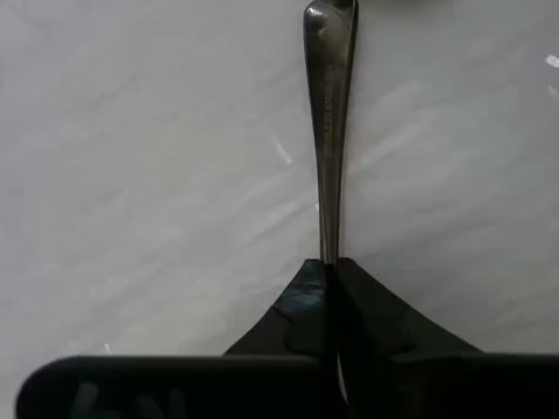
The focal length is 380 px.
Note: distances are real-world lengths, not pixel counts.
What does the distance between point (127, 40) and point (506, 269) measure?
0.452 ft

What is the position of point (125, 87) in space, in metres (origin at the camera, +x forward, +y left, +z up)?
(0.130, 0.053, 0.042)

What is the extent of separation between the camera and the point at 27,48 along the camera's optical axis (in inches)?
5.70

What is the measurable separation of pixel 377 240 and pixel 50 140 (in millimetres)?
120

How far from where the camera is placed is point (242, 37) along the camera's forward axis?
0.119 meters

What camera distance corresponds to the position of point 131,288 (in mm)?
122

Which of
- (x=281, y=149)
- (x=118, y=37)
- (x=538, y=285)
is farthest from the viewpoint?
(x=118, y=37)

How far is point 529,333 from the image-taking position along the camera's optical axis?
0.090 meters

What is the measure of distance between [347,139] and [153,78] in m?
0.069

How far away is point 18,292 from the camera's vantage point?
0.135 meters

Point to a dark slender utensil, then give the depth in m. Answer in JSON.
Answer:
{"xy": [328, 128], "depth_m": 0.107}

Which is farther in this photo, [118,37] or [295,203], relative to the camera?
[118,37]

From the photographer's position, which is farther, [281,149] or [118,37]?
[118,37]

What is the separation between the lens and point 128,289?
0.400 feet

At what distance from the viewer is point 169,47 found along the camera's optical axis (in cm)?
12.7

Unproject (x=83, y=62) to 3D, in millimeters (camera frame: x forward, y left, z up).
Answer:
(136, 71, 53)

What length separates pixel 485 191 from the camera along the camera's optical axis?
95 millimetres

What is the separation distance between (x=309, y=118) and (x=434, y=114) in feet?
0.113
